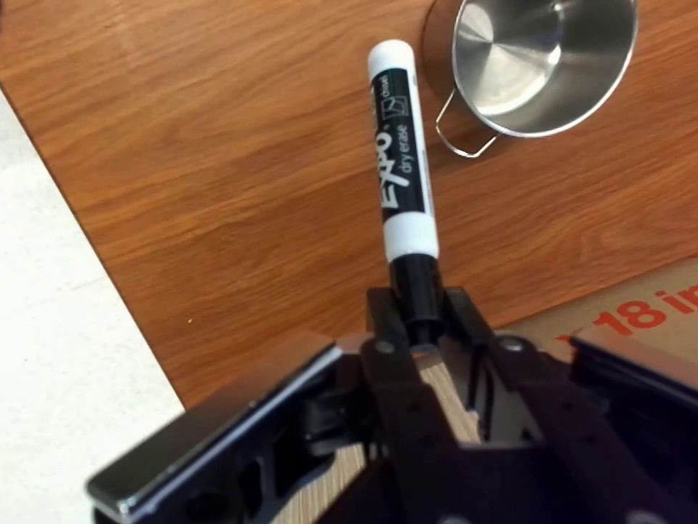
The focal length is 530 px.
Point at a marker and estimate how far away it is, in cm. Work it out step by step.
Position in the image: (409, 230)
Endpoints: (380, 195), (430, 189)
Size in pixels = √((430 - 380)² + (195 - 189)²) = 50 px
Real size ≈ 1.7 cm
Distance = focal length · real size / size in pixels = 530 · 1.7 / 50 = 18.0 cm
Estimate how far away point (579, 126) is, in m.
0.35
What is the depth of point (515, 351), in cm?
12.5
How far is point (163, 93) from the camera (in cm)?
32.5
